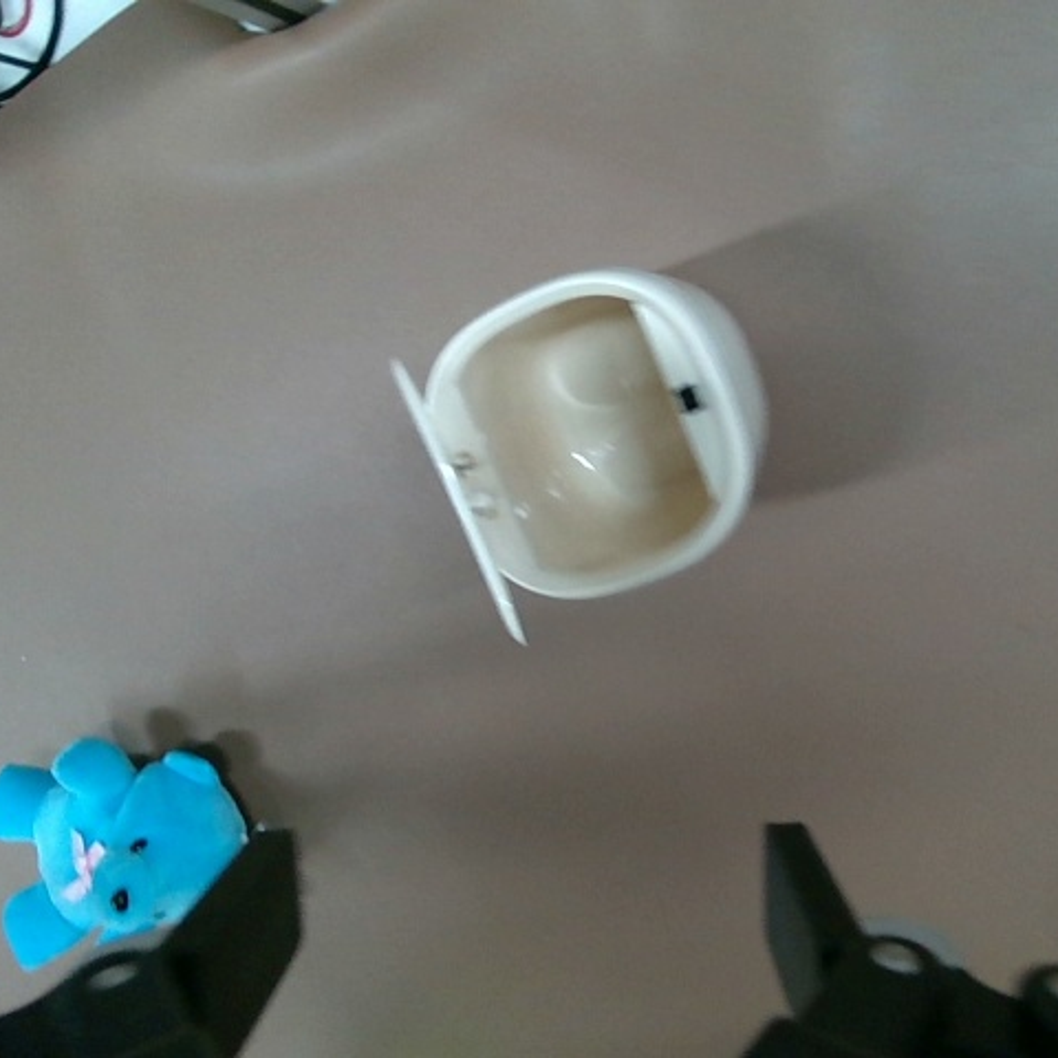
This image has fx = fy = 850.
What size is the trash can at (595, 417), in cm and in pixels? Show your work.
Physical size ≈ 12.6 cm
Edge pixels: (537, 288), (666, 575)
Apparent size = √((666 - 537)² + (575 - 288)²) = 315 px
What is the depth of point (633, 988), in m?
0.60
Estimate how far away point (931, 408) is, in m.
0.44
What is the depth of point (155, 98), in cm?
50.9
